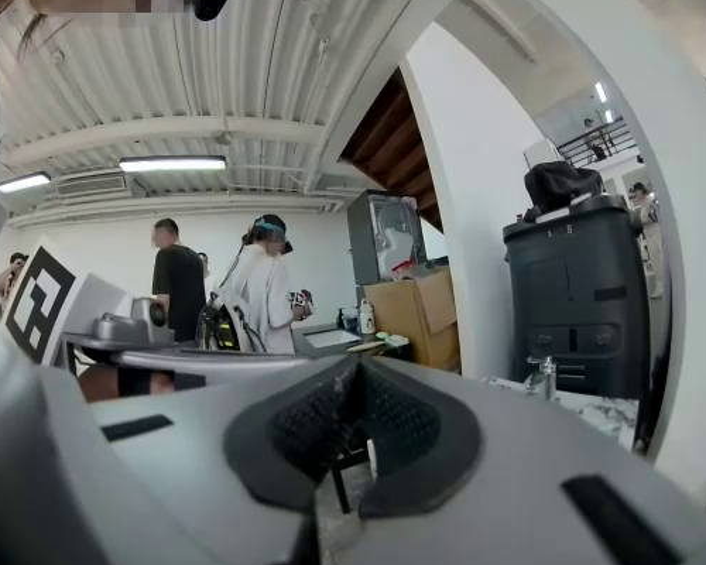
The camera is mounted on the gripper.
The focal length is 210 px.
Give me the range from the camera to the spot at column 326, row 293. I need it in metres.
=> About 3.34 meters
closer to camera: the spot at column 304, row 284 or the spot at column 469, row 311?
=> The spot at column 469, row 311
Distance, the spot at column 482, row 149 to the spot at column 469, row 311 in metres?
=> About 1.08 meters
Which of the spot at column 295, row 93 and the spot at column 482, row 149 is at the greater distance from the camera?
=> The spot at column 295, row 93
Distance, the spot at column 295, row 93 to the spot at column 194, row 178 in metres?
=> About 1.97 meters
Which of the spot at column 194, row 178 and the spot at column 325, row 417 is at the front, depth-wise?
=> The spot at column 325, row 417
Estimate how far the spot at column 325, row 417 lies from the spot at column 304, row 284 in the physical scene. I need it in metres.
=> About 3.23 meters
